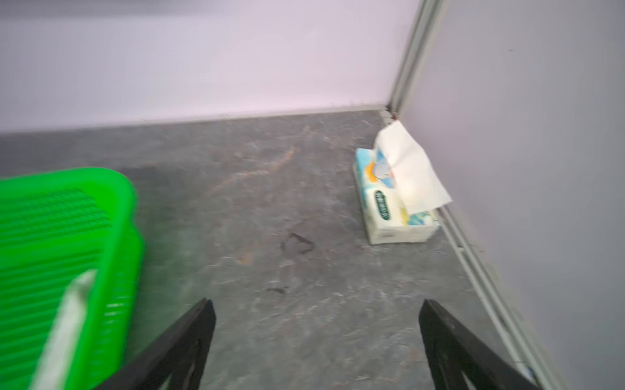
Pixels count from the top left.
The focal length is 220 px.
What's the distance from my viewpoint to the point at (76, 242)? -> 29.9 cm.
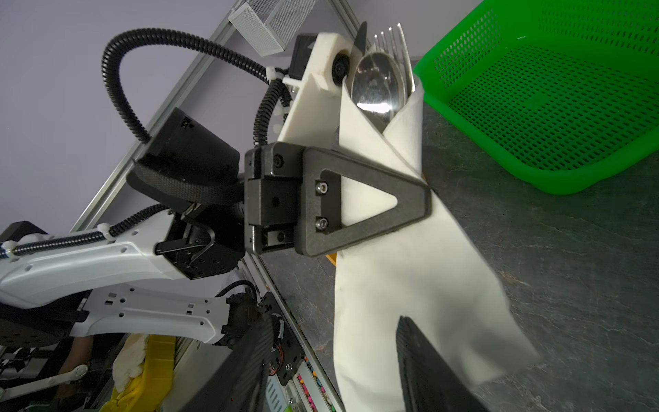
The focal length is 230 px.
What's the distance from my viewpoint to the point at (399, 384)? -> 12.2 cm.
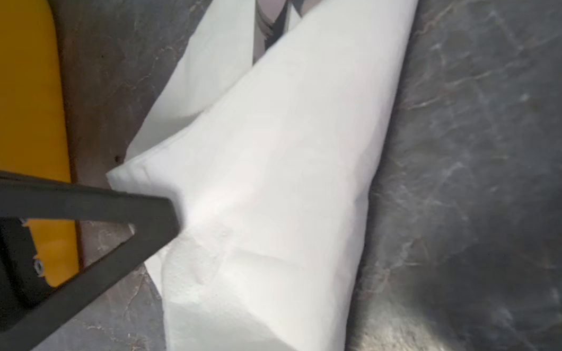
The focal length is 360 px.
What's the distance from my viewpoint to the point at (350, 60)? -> 11.1 cm.
